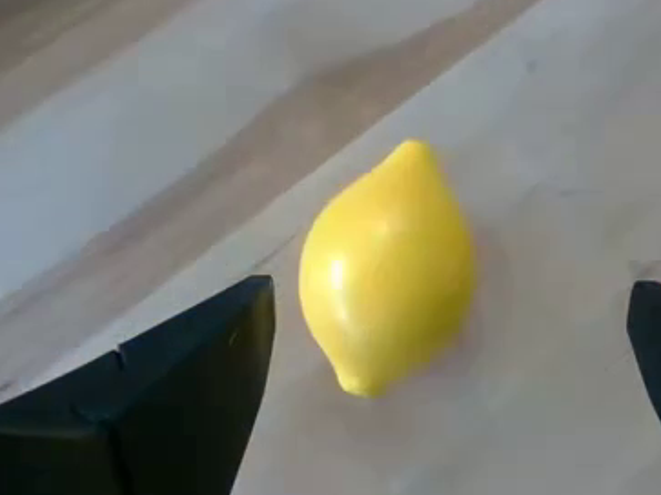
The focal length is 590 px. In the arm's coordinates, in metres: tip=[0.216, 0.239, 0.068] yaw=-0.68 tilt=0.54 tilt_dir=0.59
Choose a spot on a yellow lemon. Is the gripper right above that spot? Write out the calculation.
Yellow lemon: at (386, 262)
Going straight down, the gripper lands at: (426, 316)
Offset right in the image ≈ -0.010 m
Offset up in the image ≈ 0.012 m
Image right, in the arm's axes = (cos(yaw), sin(yaw)) = (cos(-0.68), sin(-0.68)) = (0.778, -0.629)
Image up, in the arm's axes = (-sin(yaw), cos(yaw)) = (0.629, 0.778)
Move = offset right × image right + offset up × image up = -0.010 × (0.778, -0.629) + 0.012 × (0.629, 0.778) = (0.000, 0.016) m
Target = tip + move = (0.216, 0.239) + (0.000, 0.016) = (0.216, 0.255) m
Length of the move = √(0.000² + 0.016²) = 0.016 m
Lined up (within 0.02 m)? 0.016 < 0.02, so yes
